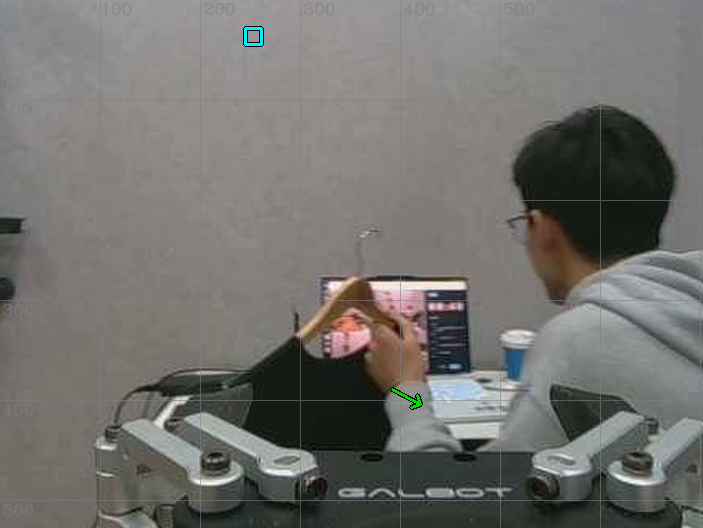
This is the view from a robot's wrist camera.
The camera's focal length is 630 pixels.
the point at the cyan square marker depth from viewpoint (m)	1.57
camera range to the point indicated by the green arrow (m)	0.86
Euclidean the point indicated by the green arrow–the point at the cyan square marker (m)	1.10
